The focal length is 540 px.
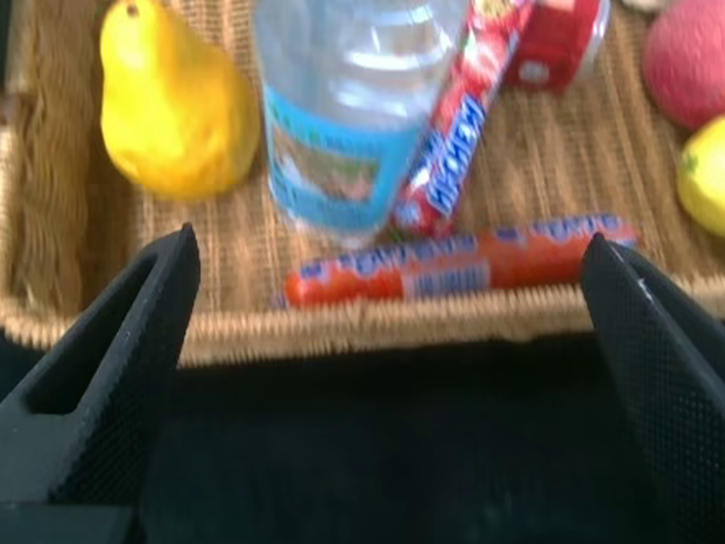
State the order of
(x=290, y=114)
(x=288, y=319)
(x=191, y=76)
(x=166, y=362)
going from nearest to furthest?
(x=166, y=362) < (x=290, y=114) < (x=288, y=319) < (x=191, y=76)

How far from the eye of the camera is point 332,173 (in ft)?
0.63

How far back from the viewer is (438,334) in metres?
0.26

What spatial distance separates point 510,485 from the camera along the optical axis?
0.794 feet

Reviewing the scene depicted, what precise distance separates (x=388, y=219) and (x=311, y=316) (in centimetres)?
8.2

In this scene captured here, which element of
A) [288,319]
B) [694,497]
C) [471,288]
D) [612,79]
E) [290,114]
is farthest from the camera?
[612,79]

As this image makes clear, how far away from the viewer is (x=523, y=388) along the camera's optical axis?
256 mm

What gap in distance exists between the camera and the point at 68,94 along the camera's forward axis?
0.25 metres

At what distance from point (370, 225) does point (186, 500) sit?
0.14 metres

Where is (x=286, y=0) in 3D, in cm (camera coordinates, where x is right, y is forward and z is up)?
(-2.1, 14.8, 7.6)

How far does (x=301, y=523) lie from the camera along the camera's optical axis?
0.755 ft

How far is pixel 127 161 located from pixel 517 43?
0.18 metres

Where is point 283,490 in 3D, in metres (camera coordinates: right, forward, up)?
(-0.035, 0.233, -0.096)

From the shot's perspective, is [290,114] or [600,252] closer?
[600,252]

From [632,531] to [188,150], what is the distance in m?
0.26

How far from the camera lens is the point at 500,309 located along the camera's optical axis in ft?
0.66

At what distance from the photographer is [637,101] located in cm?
31.2

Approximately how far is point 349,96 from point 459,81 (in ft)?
0.33

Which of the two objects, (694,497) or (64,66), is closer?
(694,497)

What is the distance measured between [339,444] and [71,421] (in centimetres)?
17.8

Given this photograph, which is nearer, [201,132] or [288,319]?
[288,319]

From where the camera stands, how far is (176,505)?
228mm

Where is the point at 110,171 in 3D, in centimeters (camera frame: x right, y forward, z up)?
(-12.7, 26.6, 5.1)
